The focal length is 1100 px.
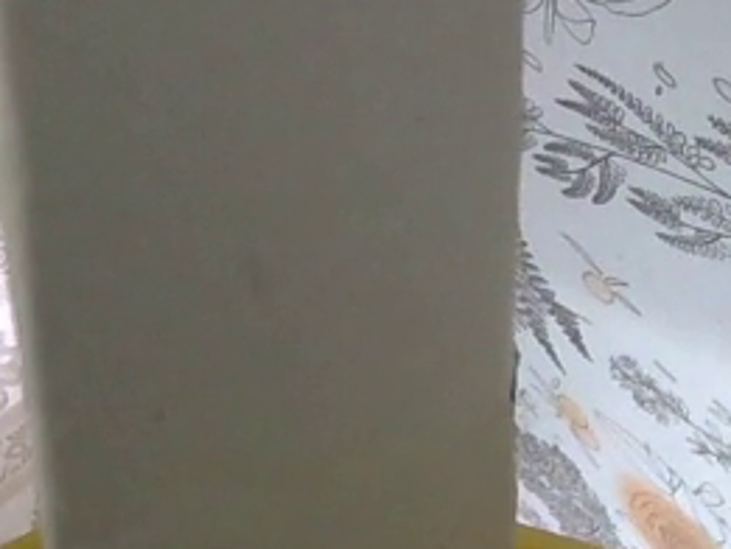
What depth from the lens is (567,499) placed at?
1.129 feet

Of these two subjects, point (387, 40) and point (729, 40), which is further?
point (729, 40)

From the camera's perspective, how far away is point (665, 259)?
20.4 cm

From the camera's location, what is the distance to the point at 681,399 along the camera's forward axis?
0.772ft

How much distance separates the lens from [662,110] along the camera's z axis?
6.88 inches

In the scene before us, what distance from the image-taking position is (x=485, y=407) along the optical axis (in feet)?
0.204

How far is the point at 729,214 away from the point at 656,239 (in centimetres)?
2.5

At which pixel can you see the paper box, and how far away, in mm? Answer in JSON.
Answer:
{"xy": [236, 119], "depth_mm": 51}

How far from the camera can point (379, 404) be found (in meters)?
0.059

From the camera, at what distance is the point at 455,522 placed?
0.064 m

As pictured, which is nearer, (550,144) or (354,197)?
(354,197)

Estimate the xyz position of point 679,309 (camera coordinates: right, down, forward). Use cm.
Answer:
(5.9, 0.6, 21.2)

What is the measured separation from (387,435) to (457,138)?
1.6 cm

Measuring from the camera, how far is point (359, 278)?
0.057m

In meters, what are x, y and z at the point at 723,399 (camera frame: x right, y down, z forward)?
(0.069, 0.024, 0.220)

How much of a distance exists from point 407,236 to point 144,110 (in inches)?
0.61

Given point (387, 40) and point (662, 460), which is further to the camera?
point (662, 460)
